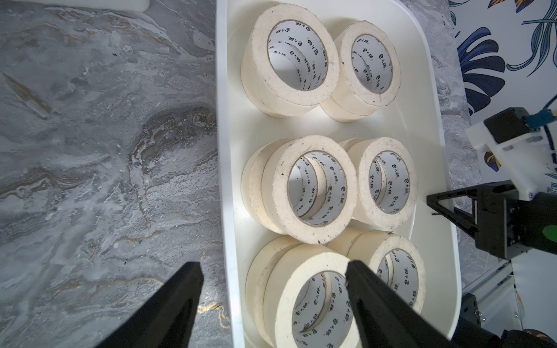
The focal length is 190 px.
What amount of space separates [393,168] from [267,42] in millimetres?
215

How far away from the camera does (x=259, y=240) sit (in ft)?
0.799

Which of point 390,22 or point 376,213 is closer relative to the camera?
point 376,213

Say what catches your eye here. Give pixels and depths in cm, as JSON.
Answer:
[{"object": "roll", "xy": [280, 193], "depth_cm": 19.3}]

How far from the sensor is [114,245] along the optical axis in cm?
20.4

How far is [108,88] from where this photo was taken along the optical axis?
0.214 metres

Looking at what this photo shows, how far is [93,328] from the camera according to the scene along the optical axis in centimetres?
19.3

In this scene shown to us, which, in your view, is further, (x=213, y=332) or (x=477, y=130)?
(x=477, y=130)

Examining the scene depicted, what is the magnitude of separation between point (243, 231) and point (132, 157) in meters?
0.148

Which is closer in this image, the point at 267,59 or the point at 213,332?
the point at 267,59

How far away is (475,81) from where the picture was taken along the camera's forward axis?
538 mm

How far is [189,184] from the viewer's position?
9.32 inches

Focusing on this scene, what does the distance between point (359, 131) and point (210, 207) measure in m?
0.243

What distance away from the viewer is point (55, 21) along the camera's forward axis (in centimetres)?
20.2

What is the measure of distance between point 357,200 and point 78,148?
1.009 feet

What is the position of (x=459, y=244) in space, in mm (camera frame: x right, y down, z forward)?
(412, 170, 432)

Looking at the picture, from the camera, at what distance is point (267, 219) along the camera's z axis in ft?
0.695

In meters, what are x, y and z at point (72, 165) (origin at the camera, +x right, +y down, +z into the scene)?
(-0.204, 0.002, 0.197)
